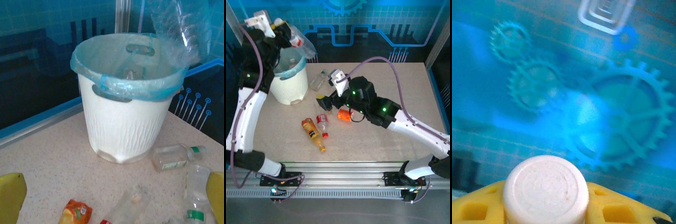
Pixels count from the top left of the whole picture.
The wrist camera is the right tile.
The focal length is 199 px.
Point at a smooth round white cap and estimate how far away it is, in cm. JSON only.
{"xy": [546, 191], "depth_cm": 7.1}
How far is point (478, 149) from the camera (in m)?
0.472
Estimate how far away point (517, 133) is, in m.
0.465
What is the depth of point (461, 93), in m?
0.416
